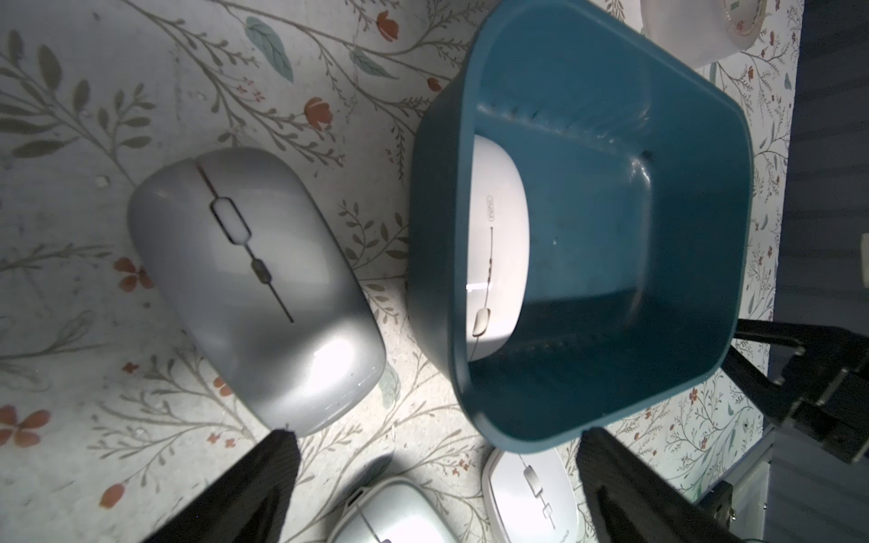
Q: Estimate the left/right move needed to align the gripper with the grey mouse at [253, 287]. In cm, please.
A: left 6 centimeters
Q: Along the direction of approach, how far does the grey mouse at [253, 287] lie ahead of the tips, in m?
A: 0.03 meters
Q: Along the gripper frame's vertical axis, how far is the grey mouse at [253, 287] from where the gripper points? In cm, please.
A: up 4 centimeters
